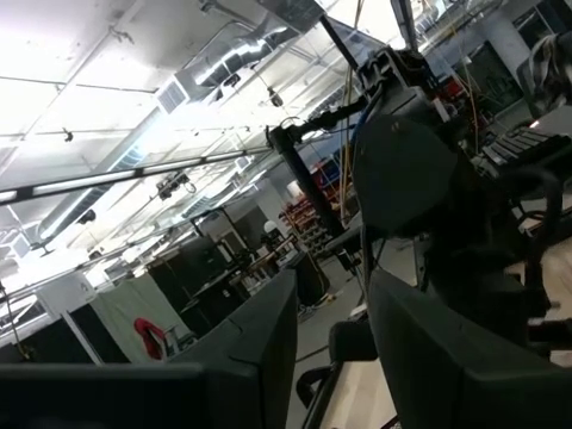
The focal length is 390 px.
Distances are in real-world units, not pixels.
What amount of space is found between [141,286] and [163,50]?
275.2 centimetres

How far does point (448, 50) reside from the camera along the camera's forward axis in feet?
15.282

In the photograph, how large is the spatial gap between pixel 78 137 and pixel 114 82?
770mm

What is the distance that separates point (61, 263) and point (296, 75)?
12.508 feet

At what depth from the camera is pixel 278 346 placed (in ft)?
0.232

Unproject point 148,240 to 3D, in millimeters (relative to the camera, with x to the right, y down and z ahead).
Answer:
(-1883, 353, 5336)

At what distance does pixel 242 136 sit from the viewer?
536.3 cm

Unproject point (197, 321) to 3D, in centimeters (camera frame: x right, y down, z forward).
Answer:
(-107.5, 129.5, 469.7)

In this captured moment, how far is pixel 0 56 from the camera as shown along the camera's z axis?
2.735 meters

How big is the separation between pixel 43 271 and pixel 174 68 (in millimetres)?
2895

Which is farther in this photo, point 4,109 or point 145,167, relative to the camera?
point 145,167

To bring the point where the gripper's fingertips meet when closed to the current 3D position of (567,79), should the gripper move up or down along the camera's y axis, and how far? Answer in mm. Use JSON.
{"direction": "up", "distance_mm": 834}

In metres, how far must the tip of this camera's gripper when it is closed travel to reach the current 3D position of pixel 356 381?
0.600

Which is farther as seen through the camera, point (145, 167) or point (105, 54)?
point (145, 167)

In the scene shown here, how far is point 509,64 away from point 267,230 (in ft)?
11.680

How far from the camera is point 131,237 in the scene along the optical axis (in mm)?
5269

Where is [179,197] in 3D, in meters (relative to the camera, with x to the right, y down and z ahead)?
(-1.440, -0.232, 5.269)

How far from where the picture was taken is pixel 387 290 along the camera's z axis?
9.0 centimetres

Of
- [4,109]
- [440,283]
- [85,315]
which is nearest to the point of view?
[440,283]

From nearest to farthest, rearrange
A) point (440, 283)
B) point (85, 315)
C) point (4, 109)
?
point (440, 283), point (4, 109), point (85, 315)

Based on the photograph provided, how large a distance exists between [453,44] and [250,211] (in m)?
3.295

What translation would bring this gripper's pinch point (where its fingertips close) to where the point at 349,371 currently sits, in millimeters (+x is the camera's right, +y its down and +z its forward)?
(102, 266, 586)

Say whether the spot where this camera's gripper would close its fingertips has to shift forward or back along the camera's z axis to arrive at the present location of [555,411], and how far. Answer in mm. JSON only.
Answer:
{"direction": "back", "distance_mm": 71}

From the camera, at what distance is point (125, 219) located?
5176 mm

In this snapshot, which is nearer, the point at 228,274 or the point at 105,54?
the point at 105,54

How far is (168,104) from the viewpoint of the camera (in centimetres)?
412.3

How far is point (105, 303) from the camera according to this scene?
4.519 m
